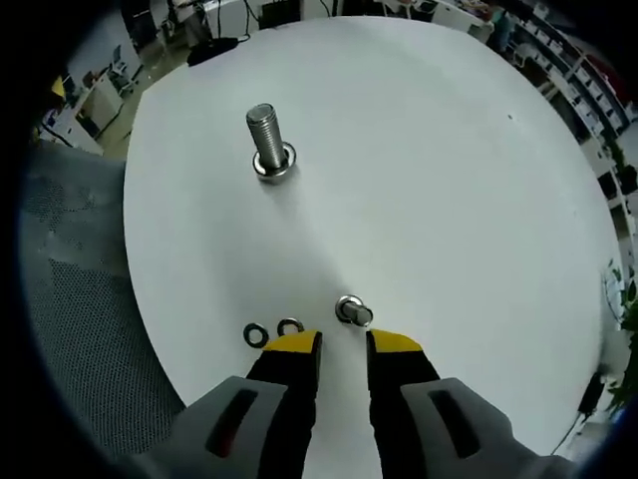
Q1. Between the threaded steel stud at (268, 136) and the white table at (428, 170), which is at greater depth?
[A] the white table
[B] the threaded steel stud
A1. [A] the white table

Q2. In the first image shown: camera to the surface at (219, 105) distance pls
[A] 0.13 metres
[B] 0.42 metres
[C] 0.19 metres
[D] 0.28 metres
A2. [C] 0.19 metres

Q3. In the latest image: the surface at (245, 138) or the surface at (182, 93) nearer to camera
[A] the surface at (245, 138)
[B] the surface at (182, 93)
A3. [A] the surface at (245, 138)

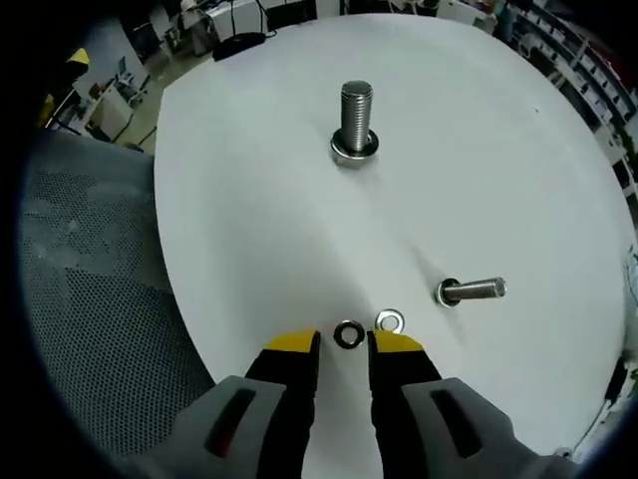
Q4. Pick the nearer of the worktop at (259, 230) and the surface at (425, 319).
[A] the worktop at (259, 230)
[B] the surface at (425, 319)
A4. [B] the surface at (425, 319)

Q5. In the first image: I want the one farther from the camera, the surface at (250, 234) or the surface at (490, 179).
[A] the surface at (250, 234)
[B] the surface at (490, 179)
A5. [B] the surface at (490, 179)

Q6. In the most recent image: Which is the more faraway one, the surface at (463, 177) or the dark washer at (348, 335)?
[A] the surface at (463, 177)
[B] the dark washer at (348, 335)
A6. [A] the surface at (463, 177)

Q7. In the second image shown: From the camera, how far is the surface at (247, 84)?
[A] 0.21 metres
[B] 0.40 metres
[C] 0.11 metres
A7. [A] 0.21 metres

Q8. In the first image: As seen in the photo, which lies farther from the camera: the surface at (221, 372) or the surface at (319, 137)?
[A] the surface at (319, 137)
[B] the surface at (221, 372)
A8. [A] the surface at (319, 137)

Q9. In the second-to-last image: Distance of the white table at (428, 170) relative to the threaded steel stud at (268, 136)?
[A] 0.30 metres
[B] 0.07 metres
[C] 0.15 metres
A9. [C] 0.15 metres

